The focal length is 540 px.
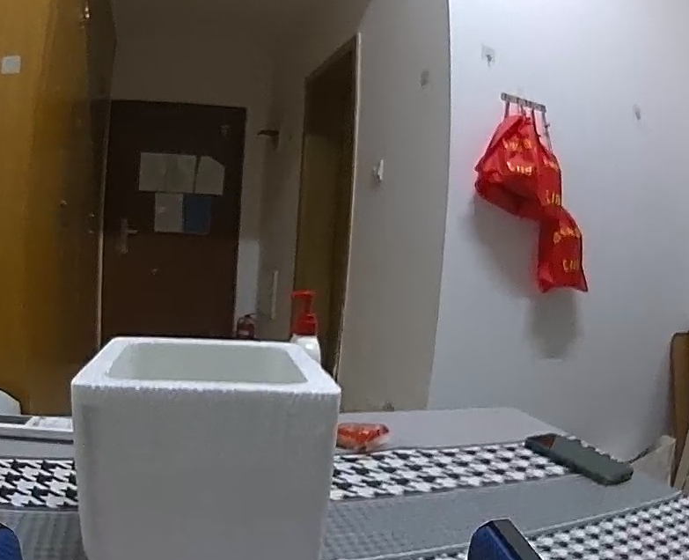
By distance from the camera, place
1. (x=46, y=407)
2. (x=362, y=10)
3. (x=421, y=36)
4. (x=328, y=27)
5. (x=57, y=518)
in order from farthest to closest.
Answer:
(x=328, y=27)
(x=362, y=10)
(x=421, y=36)
(x=46, y=407)
(x=57, y=518)

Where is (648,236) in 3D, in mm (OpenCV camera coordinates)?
(1344, -237, 2112)

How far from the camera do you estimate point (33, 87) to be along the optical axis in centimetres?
135.4

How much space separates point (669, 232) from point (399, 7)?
150.7 cm

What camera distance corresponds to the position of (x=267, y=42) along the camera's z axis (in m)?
4.003

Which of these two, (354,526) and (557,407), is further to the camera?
(557,407)

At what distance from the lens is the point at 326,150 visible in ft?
10.297

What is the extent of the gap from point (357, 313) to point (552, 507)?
71.95 inches

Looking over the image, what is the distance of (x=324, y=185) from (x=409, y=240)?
1.302 meters

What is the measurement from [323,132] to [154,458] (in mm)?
2989

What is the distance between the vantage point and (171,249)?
3990 mm

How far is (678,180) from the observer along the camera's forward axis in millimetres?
2177

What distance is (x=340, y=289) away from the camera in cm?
266.8

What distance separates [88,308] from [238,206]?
4.858ft

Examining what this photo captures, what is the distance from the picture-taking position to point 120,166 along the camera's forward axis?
149.91 inches

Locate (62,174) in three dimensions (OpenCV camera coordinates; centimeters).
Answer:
(-111.0, -46.3, 195.8)

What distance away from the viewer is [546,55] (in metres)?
1.851

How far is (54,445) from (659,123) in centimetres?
256.4

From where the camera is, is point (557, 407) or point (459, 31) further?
point (557, 407)

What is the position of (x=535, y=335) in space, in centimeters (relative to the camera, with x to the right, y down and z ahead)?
(70.5, 18.2, 189.8)

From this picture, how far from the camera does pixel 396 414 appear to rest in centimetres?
85.2

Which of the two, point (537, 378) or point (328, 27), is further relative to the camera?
point (328, 27)

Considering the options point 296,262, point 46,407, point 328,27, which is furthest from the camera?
point 296,262
